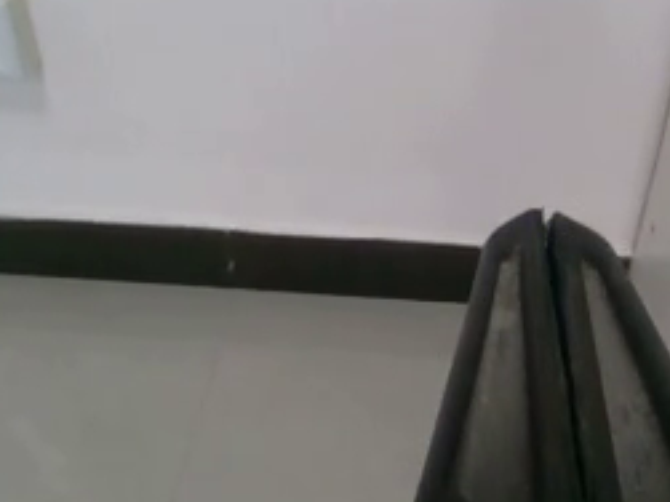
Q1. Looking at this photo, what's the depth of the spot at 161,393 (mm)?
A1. Estimated at 743 mm.

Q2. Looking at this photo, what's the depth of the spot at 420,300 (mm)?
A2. Estimated at 799 mm.

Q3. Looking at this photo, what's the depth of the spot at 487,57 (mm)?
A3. Estimated at 663 mm.

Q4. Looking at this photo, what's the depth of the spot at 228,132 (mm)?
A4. Estimated at 731 mm.

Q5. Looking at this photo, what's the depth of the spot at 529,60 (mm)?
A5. Estimated at 659 mm.

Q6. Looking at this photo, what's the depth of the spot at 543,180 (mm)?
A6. Estimated at 722 mm.

